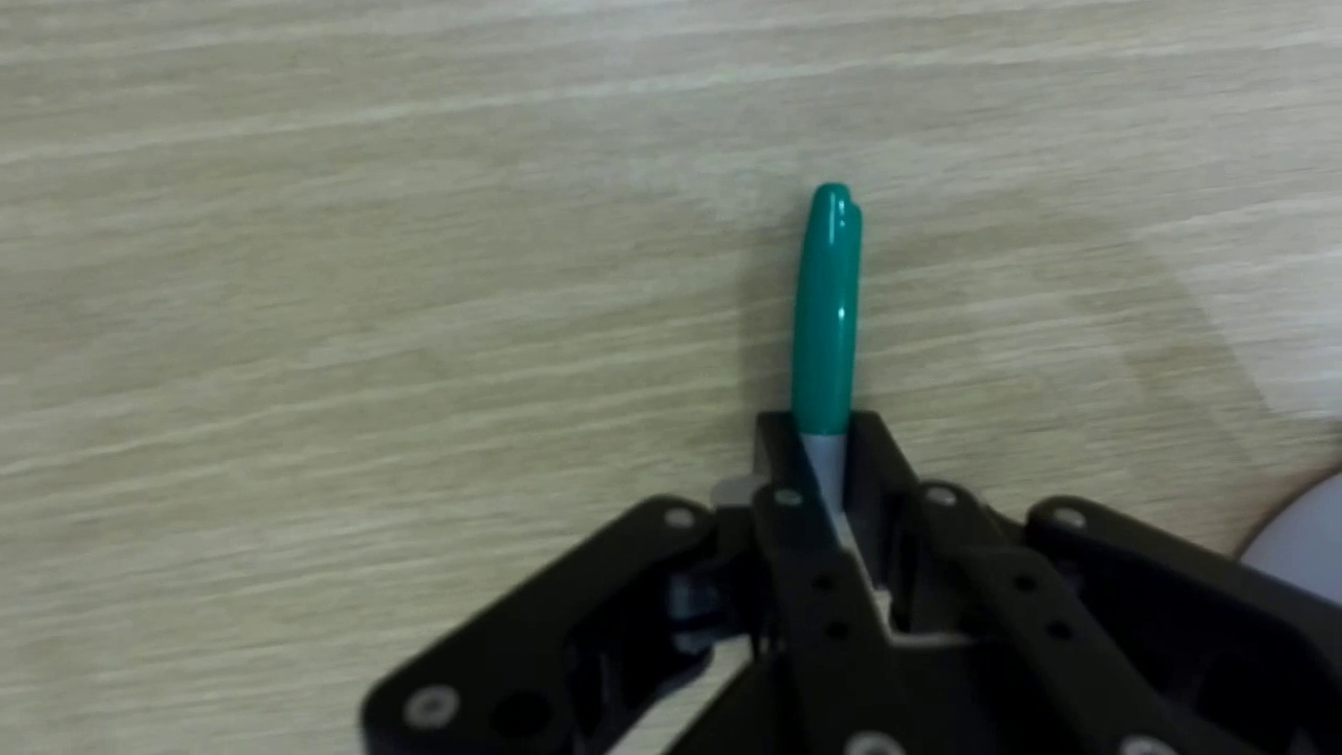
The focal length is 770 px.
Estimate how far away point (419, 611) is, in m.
0.181
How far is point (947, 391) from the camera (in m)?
0.173
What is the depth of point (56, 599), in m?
0.178
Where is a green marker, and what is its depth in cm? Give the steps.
Location: (825, 314)
Edge pixels: (793, 344), (854, 348)
Size in the image = sqrt((854 - 793)^2 + (348 - 344)^2) = 61 px
Real size ≈ 1.2 cm
Depth = focal length * real size / size in the image = 770 * 1.2 / 61 = 15.1 cm
